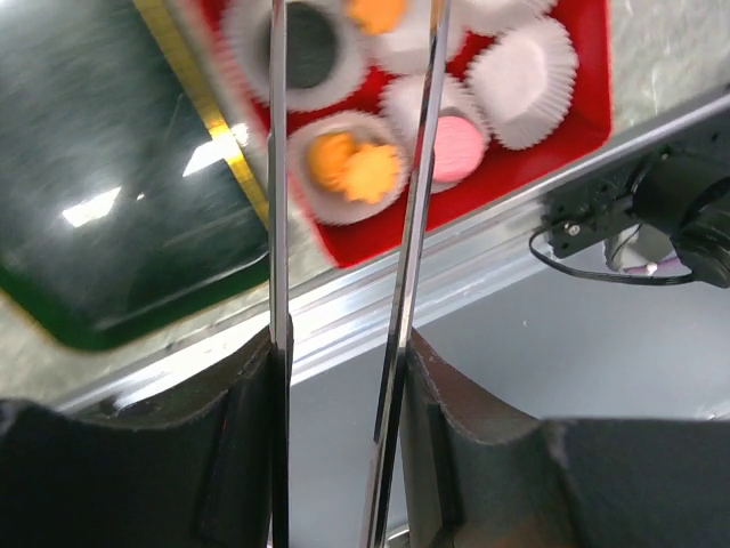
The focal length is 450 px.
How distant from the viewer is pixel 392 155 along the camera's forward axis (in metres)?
0.294

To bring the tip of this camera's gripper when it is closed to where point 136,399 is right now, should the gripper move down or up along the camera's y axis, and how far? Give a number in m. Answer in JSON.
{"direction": "down", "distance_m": 0.090}

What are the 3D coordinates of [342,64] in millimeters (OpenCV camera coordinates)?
(-12, -127, 267)

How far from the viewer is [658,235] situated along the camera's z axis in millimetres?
416

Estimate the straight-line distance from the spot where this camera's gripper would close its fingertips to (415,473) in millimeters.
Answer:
69

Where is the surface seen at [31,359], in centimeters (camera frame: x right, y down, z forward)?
(-26.0, 6.4, 34.5)

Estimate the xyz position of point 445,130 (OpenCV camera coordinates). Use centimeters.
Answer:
(5.6, -9.9, 30.4)

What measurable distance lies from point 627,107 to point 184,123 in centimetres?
32.7

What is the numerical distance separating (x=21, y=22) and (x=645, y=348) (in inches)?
24.74

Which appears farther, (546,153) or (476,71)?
(546,153)

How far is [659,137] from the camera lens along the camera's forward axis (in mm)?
360

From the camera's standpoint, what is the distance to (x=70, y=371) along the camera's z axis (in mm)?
360

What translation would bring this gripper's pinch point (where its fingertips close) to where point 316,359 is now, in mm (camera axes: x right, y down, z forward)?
(-37, 58, 262)

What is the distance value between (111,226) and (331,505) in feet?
1.390

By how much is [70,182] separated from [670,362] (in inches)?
25.76

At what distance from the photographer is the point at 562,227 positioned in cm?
38.2

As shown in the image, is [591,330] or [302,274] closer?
[302,274]

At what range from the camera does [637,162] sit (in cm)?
36.4

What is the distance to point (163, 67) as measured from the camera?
25.5cm

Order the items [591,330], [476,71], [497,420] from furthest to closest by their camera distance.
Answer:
[591,330], [476,71], [497,420]

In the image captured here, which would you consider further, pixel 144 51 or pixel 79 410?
pixel 79 410

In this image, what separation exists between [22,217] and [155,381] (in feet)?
0.554

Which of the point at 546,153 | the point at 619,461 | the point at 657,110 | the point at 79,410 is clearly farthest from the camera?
the point at 79,410

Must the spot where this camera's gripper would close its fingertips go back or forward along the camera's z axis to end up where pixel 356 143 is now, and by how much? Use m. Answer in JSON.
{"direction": "forward", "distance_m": 0.139}

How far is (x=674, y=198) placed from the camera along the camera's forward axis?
0.337m

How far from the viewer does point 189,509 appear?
0.063 meters

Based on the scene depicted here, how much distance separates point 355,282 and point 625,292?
11.53 inches
